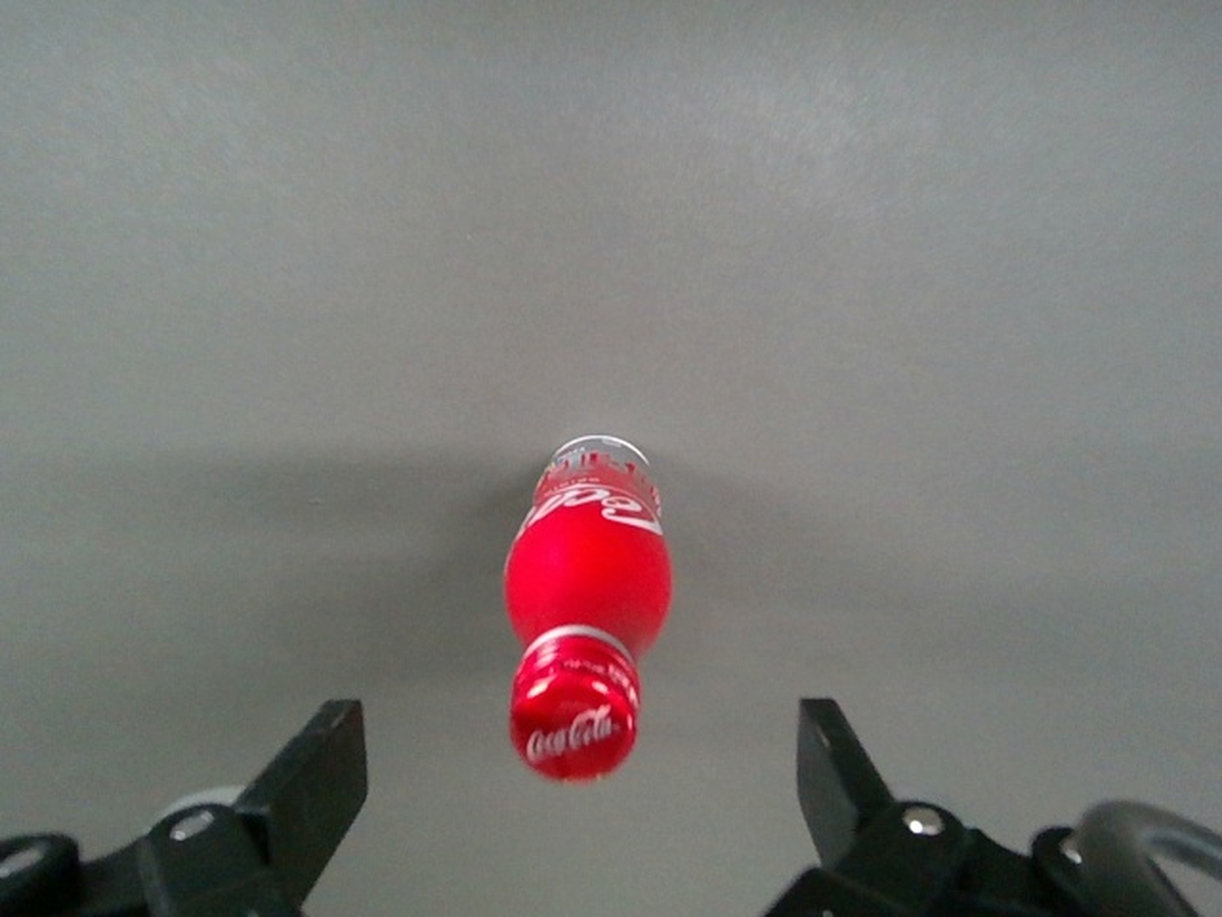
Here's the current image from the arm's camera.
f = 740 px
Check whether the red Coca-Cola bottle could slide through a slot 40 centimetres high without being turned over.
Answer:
Yes.
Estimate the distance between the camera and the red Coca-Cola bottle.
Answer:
Around 17.4 centimetres.
